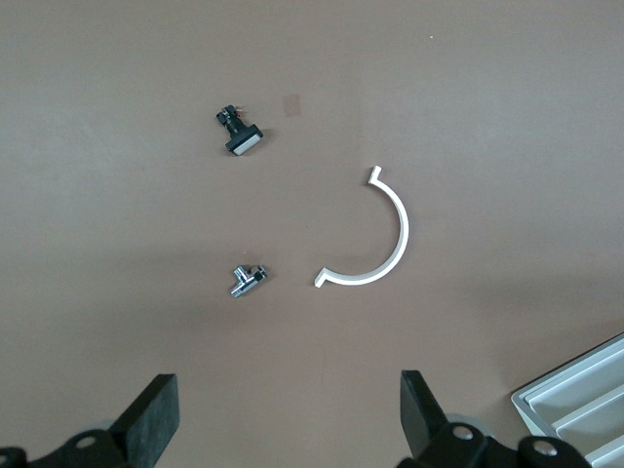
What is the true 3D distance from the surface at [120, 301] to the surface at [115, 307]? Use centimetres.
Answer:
1.3 centimetres
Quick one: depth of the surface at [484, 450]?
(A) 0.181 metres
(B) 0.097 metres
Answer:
B
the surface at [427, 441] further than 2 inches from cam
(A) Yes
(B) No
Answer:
A
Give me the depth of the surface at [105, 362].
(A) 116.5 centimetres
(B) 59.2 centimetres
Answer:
B
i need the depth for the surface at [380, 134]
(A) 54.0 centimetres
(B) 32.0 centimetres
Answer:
A
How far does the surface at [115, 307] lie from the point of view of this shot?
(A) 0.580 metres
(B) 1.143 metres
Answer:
A
